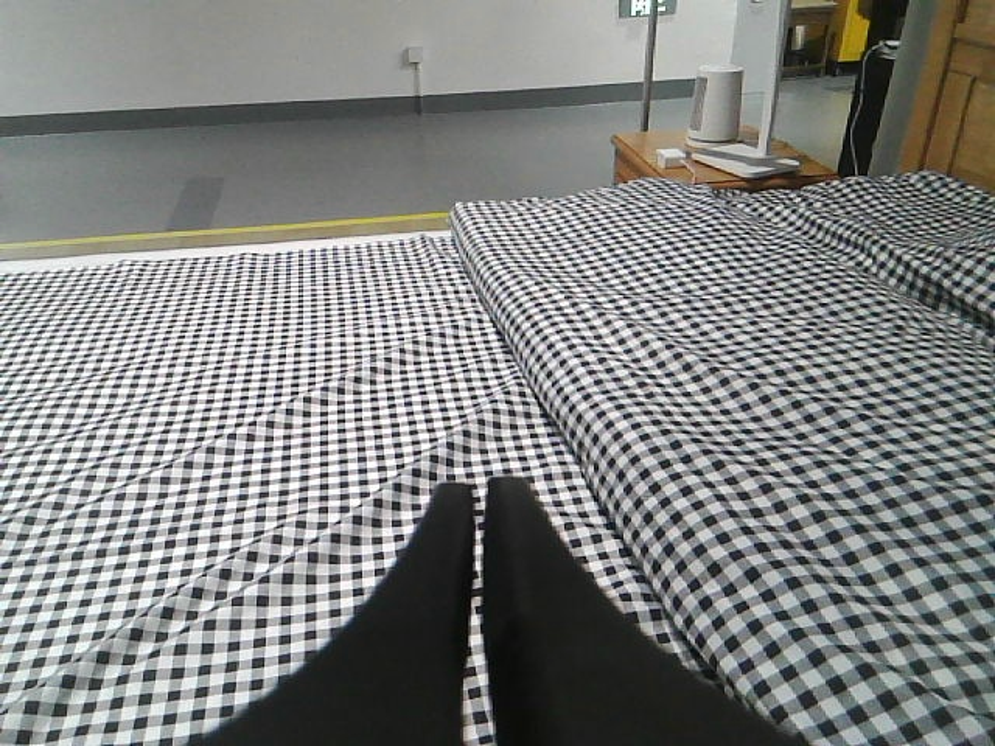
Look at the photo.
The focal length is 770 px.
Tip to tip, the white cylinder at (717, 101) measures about 0.6 ft.
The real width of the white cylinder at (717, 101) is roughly 0.4 ft.
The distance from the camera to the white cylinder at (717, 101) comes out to 6.4 ft.
